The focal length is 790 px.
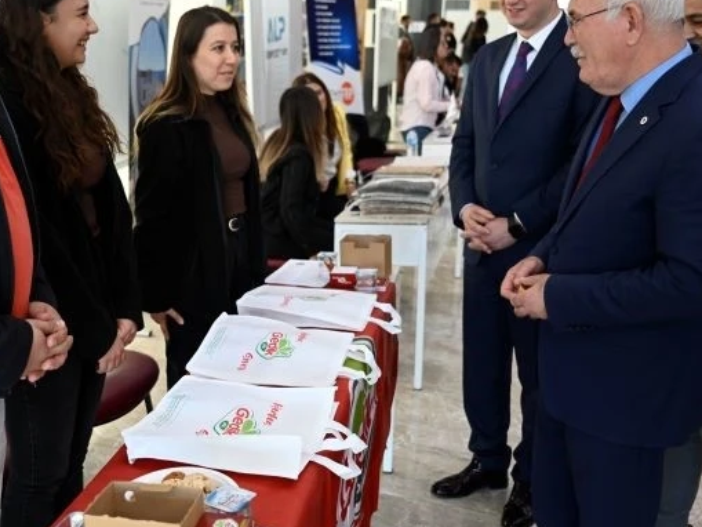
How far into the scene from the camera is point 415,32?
1172cm

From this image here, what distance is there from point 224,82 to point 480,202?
0.84m

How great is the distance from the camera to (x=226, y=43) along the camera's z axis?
2.22 metres

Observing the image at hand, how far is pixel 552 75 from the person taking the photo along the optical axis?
2.18 m

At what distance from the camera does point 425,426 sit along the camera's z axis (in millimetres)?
3077

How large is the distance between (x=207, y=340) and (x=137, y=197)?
700 mm

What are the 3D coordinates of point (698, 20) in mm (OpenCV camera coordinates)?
(801, -567, 1921)

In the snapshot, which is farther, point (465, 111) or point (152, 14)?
point (152, 14)

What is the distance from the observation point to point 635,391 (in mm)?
1586

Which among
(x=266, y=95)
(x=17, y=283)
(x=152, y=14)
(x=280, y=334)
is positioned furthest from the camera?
(x=266, y=95)

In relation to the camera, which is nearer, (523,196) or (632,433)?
(632,433)

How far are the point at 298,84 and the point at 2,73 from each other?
7.29 feet

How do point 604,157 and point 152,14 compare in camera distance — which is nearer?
point 604,157

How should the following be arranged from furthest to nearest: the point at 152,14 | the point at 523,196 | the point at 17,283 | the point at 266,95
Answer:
1. the point at 266,95
2. the point at 152,14
3. the point at 523,196
4. the point at 17,283

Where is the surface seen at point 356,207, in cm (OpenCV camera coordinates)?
(2, -25, 352)

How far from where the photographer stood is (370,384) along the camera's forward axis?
1.74 m

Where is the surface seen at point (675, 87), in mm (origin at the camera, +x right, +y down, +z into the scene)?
(574, -315, 1476)

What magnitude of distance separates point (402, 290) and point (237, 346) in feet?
10.0

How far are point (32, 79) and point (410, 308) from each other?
3078 millimetres

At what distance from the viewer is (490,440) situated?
8.43 feet

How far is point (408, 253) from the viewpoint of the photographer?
11.0ft

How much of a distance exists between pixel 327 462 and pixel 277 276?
3.32 feet

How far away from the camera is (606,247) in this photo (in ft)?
5.10
